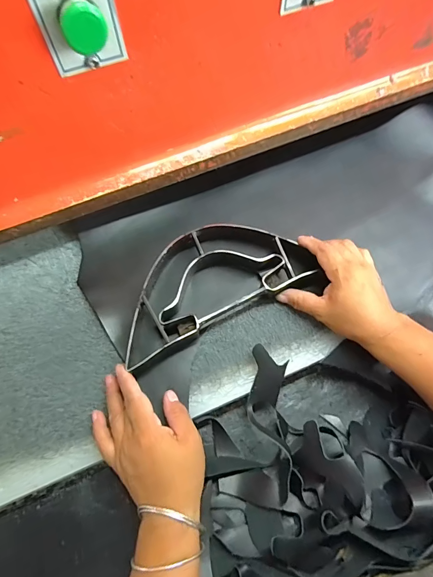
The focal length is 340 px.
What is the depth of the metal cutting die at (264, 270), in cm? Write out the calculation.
Edge pixels: (125, 364), (323, 272)
True size ≈ 26.6 cm
Apparent size = √((323 - 125)² + (364 - 272)²) = 218 px
Depth = focal length × true size / apparent size = 340 × 26.6 / 218 = 41.5 cm
